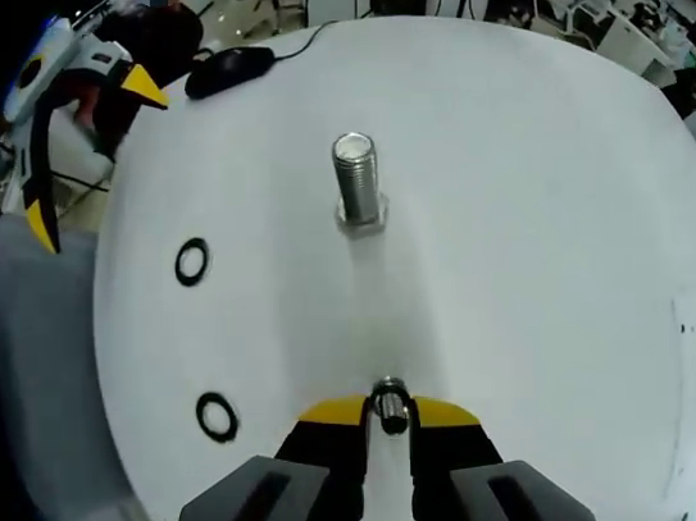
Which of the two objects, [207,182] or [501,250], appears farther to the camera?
[207,182]

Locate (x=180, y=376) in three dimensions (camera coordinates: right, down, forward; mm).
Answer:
(-122, 79, 154)

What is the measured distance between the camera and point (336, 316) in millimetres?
153

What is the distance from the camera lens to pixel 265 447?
0.440 ft

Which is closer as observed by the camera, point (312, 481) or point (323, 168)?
point (312, 481)

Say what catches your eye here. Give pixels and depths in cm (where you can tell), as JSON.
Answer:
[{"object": "small bolt", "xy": [390, 406]}, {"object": "large bolt", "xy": [355, 184], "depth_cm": 12.1}]

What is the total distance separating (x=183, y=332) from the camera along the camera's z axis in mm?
163

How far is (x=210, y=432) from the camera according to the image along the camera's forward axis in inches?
5.51

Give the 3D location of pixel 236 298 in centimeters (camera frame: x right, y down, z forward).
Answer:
(-7.3, 2.4, 16.4)

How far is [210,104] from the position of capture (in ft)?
0.77

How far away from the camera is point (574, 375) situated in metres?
0.12

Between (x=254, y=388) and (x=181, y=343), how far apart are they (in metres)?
0.07

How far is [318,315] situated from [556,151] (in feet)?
0.77

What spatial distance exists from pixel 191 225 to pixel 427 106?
21.1 cm

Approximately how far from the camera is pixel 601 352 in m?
0.12

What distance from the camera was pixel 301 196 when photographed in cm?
18.0

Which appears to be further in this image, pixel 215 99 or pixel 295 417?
pixel 215 99

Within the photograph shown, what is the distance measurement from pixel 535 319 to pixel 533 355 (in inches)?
0.90
